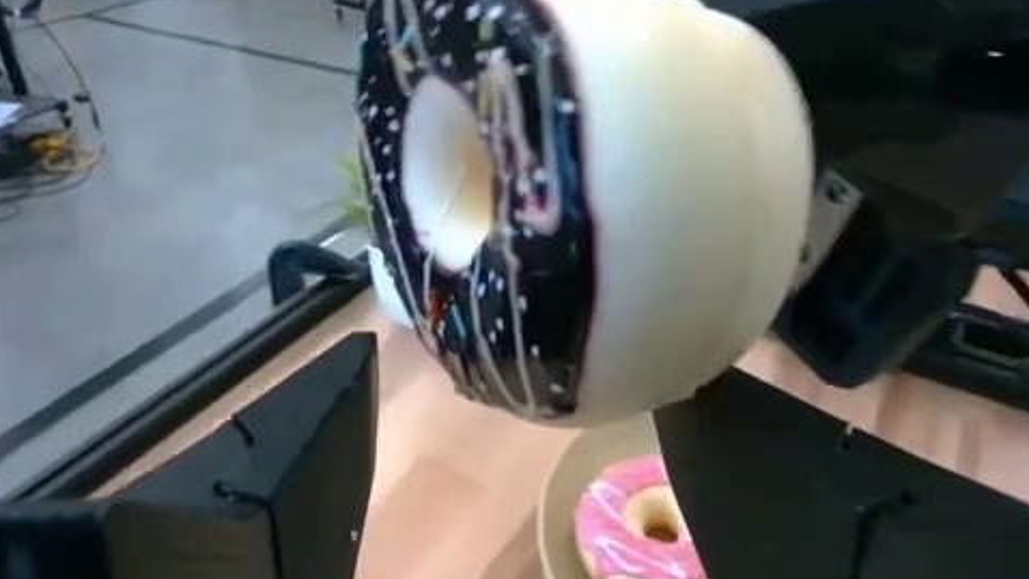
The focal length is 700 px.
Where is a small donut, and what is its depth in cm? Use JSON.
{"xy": [586, 149], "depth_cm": 6.5}
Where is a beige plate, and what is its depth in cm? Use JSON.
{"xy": [610, 444], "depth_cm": 38.9}
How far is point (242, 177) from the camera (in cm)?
266.6
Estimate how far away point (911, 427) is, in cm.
43.3
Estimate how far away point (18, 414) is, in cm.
162.3
